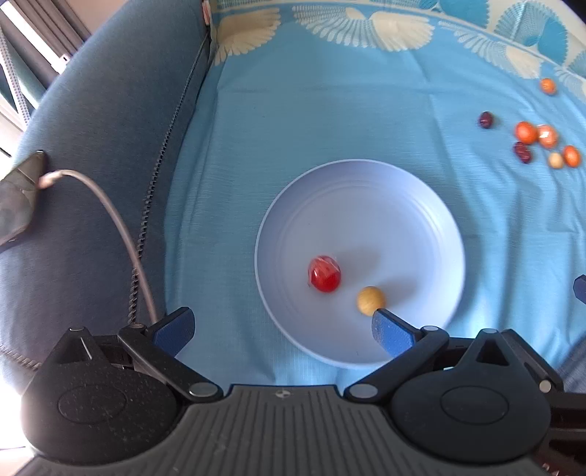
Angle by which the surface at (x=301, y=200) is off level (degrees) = 30
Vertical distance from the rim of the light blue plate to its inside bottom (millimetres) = 18
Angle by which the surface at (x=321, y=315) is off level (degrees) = 7
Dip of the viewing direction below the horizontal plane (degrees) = 70
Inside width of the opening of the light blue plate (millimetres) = 185
